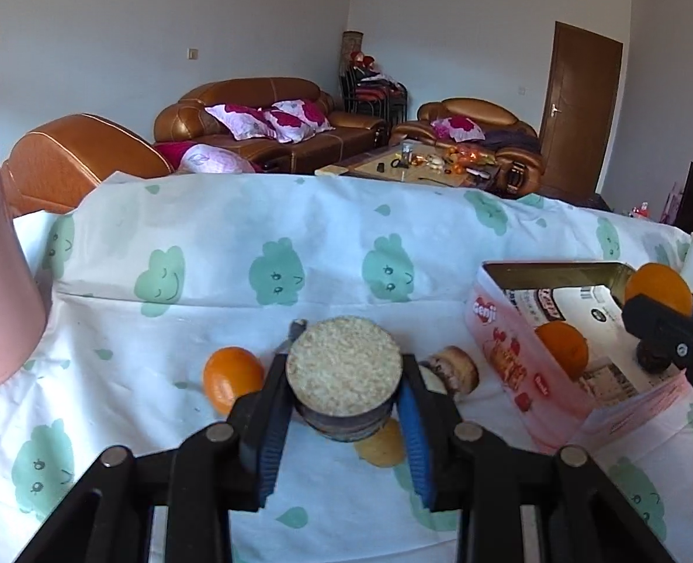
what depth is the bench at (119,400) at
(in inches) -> Somewhere near 6.6 inches.
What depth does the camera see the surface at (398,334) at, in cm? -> Somewhere near 25.0 centimetres.
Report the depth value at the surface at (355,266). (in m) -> Around 0.300 metres.
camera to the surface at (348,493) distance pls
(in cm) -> Approximately 14.9 centimetres.
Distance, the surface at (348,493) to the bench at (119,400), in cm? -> ~13.7 centimetres
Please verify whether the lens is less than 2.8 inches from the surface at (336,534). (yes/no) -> no
